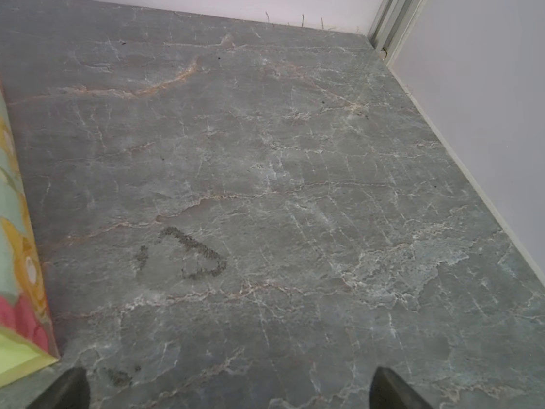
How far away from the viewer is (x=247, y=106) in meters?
0.277

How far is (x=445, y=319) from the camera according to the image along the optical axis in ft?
0.659

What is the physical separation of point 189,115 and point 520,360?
9.87 inches

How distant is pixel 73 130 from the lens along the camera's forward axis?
21.0 cm

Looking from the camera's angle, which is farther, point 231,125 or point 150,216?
point 231,125

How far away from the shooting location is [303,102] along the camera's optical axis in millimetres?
301

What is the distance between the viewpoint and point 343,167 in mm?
260

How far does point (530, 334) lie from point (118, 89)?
314 mm

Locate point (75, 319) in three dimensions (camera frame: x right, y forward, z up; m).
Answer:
(-0.093, 0.143, -0.050)

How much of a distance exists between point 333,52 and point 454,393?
31.5 centimetres

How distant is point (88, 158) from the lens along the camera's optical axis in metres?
0.199

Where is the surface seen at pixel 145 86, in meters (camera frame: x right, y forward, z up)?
(-0.107, 0.259, 0.092)

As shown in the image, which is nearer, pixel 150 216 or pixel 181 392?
pixel 181 392

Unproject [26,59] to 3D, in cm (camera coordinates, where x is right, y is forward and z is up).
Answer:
(-20.2, 24.0, 11.1)

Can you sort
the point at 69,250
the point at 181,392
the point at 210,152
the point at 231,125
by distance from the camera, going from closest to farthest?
the point at 181,392 < the point at 69,250 < the point at 210,152 < the point at 231,125

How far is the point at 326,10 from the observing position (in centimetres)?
43.8

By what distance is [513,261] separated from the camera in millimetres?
244

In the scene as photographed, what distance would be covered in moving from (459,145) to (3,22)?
46.6 cm

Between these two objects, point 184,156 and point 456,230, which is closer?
point 184,156

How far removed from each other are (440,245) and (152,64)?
10.44 inches

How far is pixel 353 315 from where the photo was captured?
0.609 ft

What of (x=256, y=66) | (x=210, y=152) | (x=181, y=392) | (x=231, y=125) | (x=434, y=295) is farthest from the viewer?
(x=256, y=66)

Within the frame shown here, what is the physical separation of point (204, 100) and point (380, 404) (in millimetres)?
232
